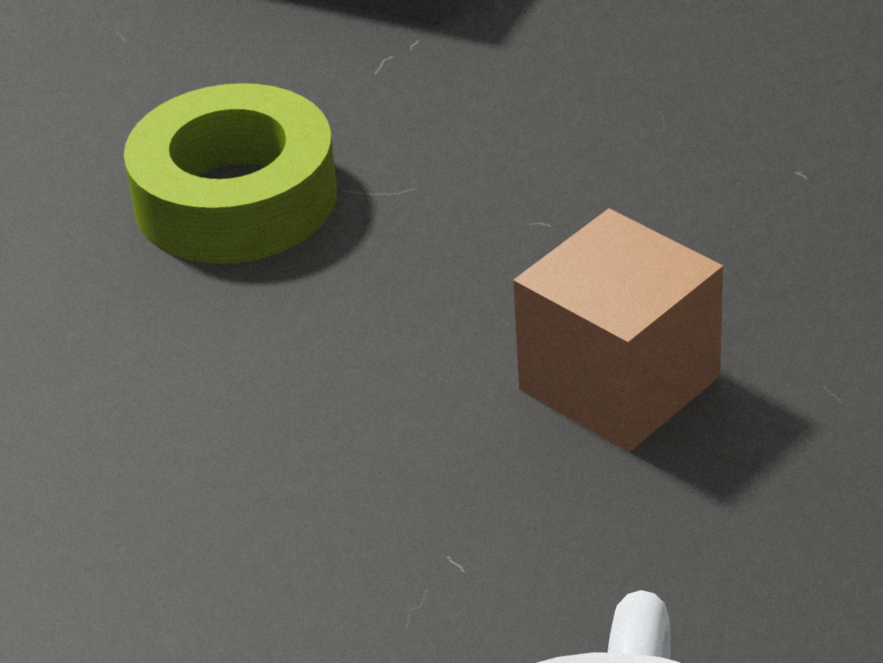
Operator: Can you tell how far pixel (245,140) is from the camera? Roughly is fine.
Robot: 26 in or so.
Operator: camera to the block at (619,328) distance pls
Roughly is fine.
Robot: Maybe 21 in.
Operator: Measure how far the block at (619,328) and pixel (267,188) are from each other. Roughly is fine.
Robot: Estimated: 5 in.
